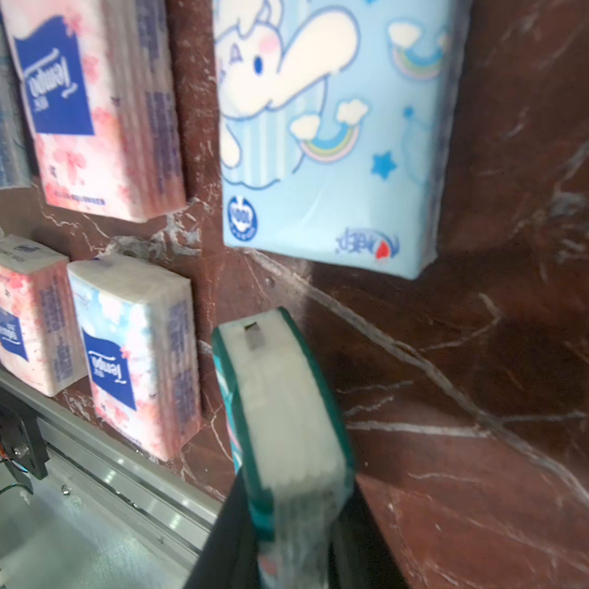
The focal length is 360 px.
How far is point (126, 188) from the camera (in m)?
0.115
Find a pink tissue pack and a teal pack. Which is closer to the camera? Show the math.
Pink tissue pack: at (82, 10), depth ≈ 9.8 cm
Teal pack: at (342, 37), depth ≈ 6.6 cm
Compare the depths: 6.6 < 9.8
Closer: teal pack
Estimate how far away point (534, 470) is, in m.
0.102
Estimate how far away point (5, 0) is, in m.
0.112
